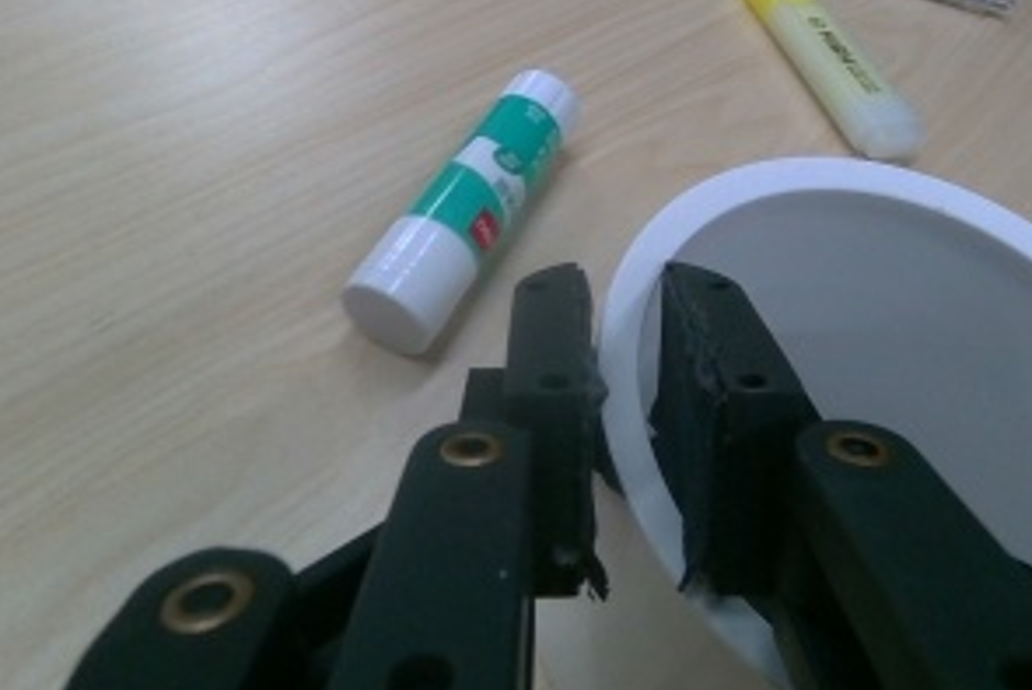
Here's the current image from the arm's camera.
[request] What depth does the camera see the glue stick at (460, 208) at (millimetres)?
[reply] The glue stick at (460, 208) sits about 201 mm away.
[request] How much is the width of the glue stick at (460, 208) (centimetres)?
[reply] About 2.6 cm, judging by the image.
